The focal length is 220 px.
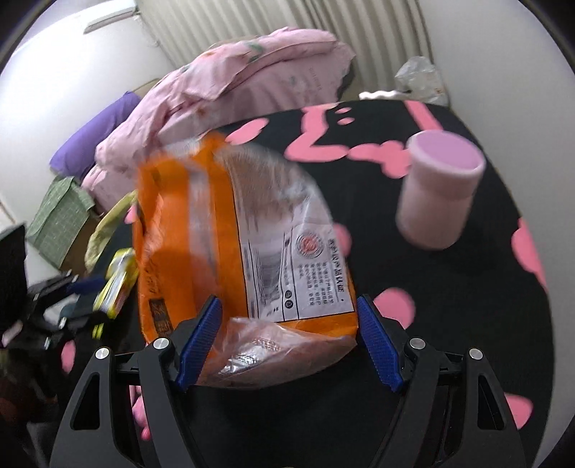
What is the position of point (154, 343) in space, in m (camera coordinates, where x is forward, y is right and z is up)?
(0.066, -0.050, -0.038)

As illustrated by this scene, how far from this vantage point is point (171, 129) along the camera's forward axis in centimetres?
51.8

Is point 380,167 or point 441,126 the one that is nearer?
point 380,167

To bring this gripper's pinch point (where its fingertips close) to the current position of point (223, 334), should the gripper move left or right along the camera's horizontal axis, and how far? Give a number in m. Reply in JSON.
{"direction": "left", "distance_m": 0.036}

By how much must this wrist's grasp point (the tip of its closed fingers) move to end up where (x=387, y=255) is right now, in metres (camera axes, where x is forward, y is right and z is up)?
(0.012, 0.067, 0.027)

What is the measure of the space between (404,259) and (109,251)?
375mm

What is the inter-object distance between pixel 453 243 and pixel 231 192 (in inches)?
6.19

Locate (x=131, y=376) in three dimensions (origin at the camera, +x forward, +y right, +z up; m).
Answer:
(0.056, -0.058, -0.050)

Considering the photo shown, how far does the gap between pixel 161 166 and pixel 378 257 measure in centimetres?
16.0

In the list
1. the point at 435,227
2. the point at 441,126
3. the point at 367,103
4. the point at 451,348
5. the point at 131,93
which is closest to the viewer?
the point at 451,348

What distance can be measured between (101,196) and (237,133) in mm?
1508

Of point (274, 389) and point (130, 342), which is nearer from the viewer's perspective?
point (274, 389)

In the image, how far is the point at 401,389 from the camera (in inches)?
2.20

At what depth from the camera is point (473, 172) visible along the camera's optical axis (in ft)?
0.272

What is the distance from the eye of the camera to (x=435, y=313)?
0.354 feet

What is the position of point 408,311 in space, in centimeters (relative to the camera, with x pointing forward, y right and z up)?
(11.5, 7.2, -4.1)

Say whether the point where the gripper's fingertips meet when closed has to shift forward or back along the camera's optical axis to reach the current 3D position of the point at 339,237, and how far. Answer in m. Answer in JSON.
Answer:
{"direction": "forward", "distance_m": 0.033}

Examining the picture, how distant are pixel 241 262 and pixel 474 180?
0.139 metres

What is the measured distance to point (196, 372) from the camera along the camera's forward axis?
71 millimetres

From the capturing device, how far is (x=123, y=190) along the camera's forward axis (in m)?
0.946

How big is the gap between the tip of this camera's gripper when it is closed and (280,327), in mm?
29

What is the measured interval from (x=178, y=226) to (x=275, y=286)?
67mm

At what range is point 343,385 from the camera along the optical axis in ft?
0.334

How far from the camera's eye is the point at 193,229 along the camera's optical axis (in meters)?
0.122

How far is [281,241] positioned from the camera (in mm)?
127

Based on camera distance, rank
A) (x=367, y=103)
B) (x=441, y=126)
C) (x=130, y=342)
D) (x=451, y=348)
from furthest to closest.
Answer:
(x=367, y=103) > (x=441, y=126) > (x=130, y=342) > (x=451, y=348)

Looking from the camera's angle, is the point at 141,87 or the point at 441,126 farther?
the point at 141,87
